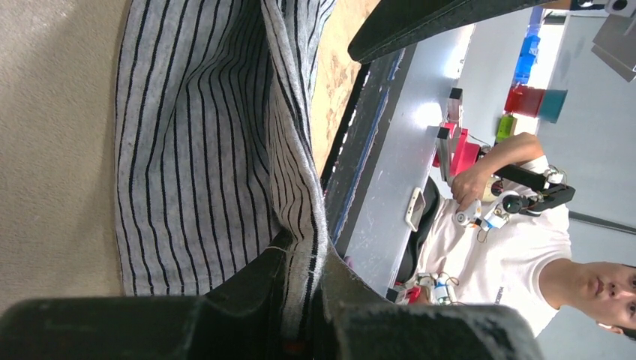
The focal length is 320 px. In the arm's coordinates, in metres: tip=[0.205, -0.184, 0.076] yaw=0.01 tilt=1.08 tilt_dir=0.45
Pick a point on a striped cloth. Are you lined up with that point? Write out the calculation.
Striped cloth: pixel (219, 184)
Where the gripper would land if lowered vertically: (275, 223)
Offset right in the image: about -0.014 m
Offset up in the image: about 0.023 m
Image right, in the arm's axes = (cos(yaw), sin(yaw)) = (cos(0.01), sin(0.01)) = (1.000, 0.010)
Image up, in the arm's axes = (-sin(yaw), cos(yaw)) = (-0.010, 1.000)
Move = offset right * image right + offset up * image up = -0.014 * (1.000, 0.010) + 0.023 * (-0.010, 1.000) = (-0.014, 0.023) m
Target = tip + move = (0.205, -0.184) + (-0.014, 0.023) = (0.191, -0.161) m
Distance to move = sqrt((-0.014)^2 + 0.023^2) = 0.027 m
Lined up (within 0.02 m)? 0.027 >= 0.02, so no
